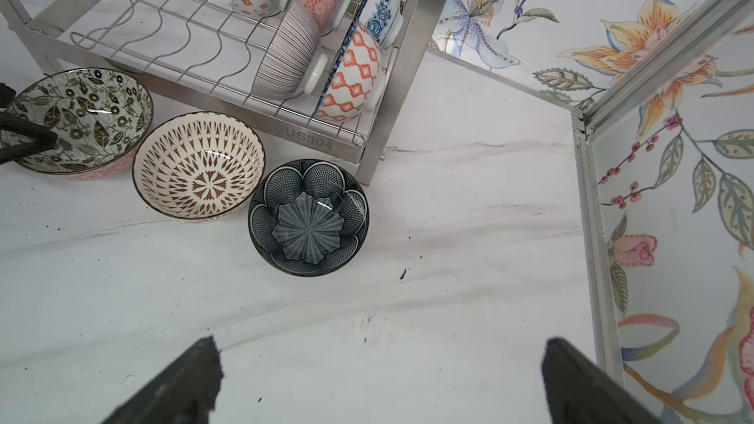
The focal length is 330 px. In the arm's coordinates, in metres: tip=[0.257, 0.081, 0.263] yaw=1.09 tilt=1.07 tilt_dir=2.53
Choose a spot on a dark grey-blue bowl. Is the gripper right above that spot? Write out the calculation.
Dark grey-blue bowl: at (309, 214)
Going straight down, the gripper lands at: (310, 388)
Error right in the picture: about -0.017 m
Error up in the picture: about 0.150 m
Picture right, in the arm's axes = (cos(yaw), sin(yaw)) = (cos(1.09), sin(1.09)) = (0.462, 0.887)
Picture up, in the arm's axes = (-sin(yaw), cos(yaw)) = (-0.887, 0.462)
Move = error right * picture right + error up * picture up = -0.017 * (0.462, 0.887) + 0.150 * (-0.887, 0.462) = (-0.141, 0.054) m
Target = tip + move = (0.257, 0.081) + (-0.141, 0.054) = (0.116, 0.135) m
Length of the move = sqrt((-0.141)^2 + 0.054^2) = 0.151 m
Lined up (within 0.02 m)? 0.151 >= 0.02, so no
